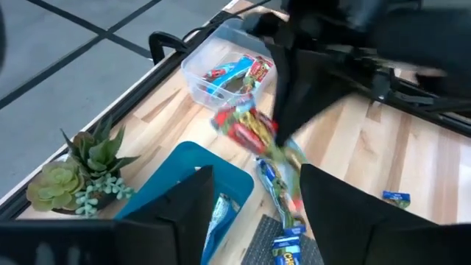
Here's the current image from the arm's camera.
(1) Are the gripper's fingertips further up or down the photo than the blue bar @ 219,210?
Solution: The gripper's fingertips are further up in the photo.
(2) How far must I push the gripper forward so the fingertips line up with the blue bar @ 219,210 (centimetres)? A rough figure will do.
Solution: 18 cm along the approach axis.
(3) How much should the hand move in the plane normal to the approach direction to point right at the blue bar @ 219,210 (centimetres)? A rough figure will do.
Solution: In gripper coordinates, pointing the fingers straight at the blue bar @ 219,210 calls for a shift of 4 cm left and 16 cm down.
